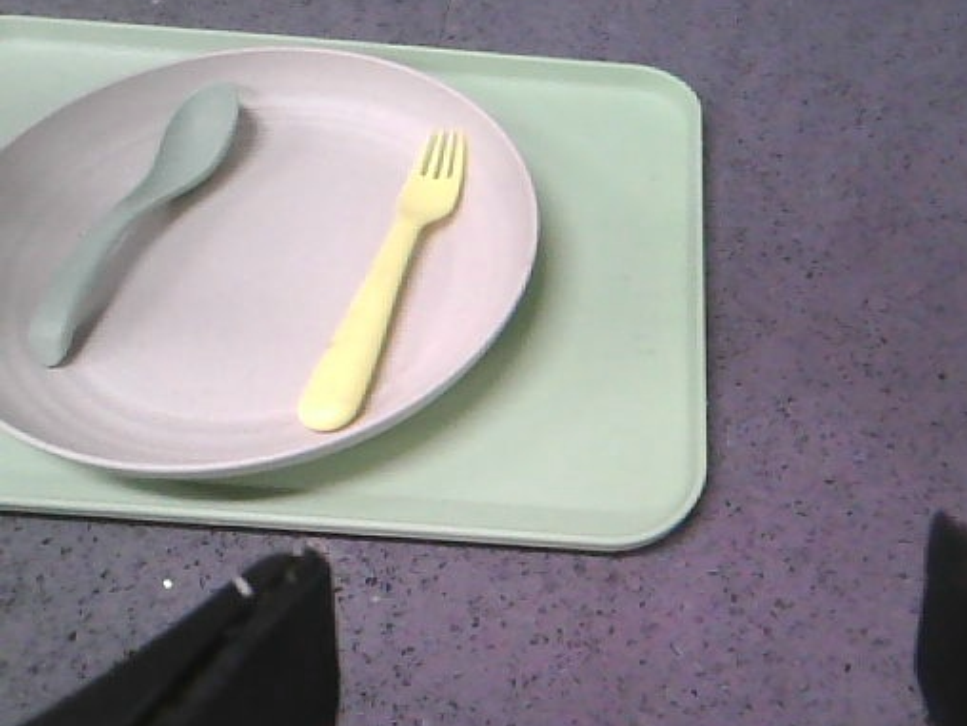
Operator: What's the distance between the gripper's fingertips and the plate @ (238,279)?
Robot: around 0.307 meters
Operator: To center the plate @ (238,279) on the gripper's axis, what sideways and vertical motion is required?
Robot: 0.151 meters to the left, then 0.032 meters down
